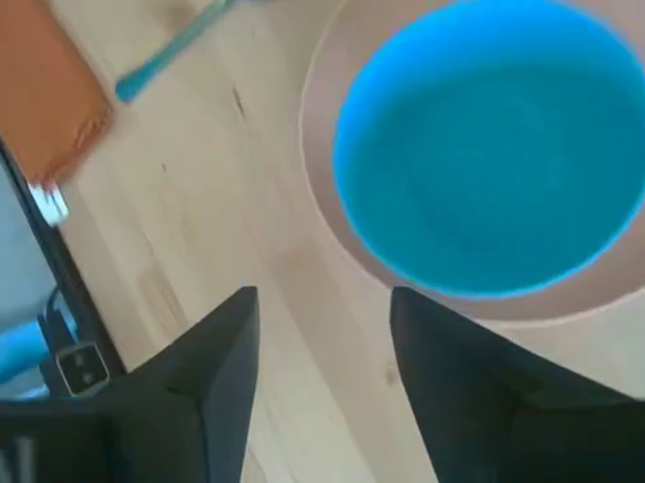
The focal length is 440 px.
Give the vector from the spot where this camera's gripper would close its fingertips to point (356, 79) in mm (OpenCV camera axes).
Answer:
(18, -111, 141)

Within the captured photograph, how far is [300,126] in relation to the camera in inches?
12.40

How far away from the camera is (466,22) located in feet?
0.778

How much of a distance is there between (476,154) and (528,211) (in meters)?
0.047

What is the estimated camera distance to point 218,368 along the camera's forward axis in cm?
6.8

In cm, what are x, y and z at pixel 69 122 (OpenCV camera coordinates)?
(-22.8, -10.7, 37.3)

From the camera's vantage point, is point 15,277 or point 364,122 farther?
point 15,277

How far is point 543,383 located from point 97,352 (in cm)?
42.6

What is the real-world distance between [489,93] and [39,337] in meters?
0.446

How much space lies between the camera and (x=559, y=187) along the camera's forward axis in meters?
0.250

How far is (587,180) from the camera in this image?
9.31 inches

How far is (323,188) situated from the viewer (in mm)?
319

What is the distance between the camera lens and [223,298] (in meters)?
0.373

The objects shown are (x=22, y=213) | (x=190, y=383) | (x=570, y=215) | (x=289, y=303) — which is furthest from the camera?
(x=22, y=213)

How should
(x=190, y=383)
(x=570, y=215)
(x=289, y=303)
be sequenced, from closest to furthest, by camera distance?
(x=190, y=383) → (x=570, y=215) → (x=289, y=303)

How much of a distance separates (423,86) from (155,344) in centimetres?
31.9

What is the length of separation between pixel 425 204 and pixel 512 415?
0.770 ft

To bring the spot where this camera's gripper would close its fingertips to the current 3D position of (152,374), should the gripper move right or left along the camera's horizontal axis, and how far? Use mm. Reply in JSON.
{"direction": "left", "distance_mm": 26}

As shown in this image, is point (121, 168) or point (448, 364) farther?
point (121, 168)

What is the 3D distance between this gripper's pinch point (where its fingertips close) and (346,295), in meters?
0.236

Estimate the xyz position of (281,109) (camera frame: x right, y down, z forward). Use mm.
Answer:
(-32, -102, 337)

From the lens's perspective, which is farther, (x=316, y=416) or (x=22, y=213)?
(x=22, y=213)

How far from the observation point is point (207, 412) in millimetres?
64

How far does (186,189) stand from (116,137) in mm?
86

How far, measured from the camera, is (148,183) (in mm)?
377

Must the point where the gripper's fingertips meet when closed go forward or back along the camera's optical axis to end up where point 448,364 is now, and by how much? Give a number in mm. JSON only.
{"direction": "back", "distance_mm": 30}

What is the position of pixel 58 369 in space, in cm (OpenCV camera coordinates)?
(-23.6, 11.5, 36.9)
